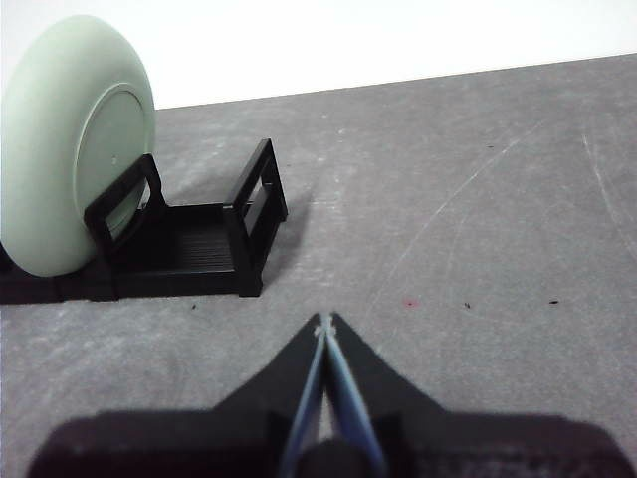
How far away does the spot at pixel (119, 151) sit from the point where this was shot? About 360 millimeters
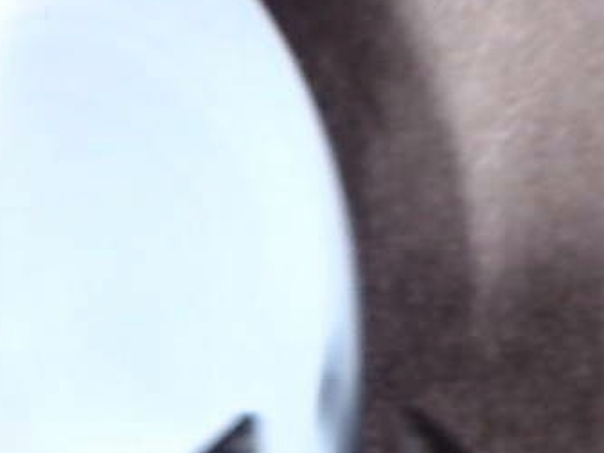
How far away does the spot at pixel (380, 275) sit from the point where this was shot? About 155 millimeters
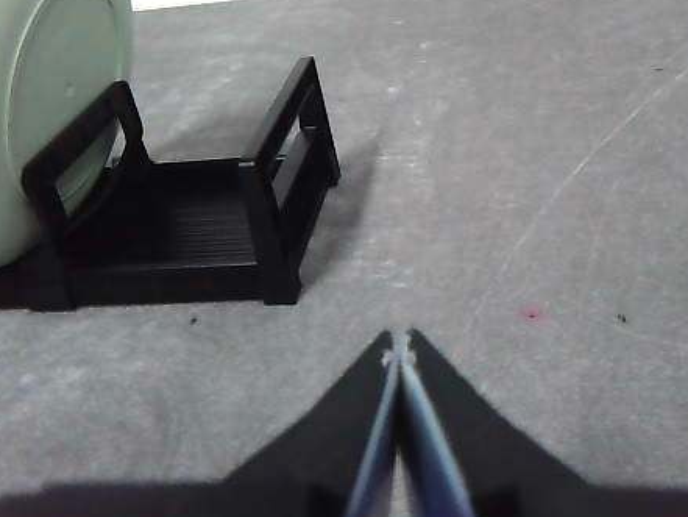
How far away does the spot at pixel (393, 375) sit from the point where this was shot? About 111 millimeters
